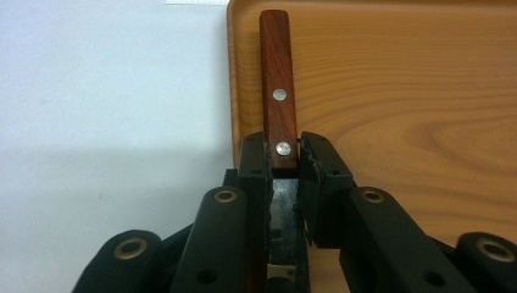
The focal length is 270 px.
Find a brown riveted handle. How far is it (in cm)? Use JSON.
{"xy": [274, 34], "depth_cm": 12.2}
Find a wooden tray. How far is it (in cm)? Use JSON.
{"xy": [404, 65], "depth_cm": 16.4}
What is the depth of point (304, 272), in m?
0.081
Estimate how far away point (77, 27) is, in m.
0.163
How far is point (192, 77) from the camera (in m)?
0.149
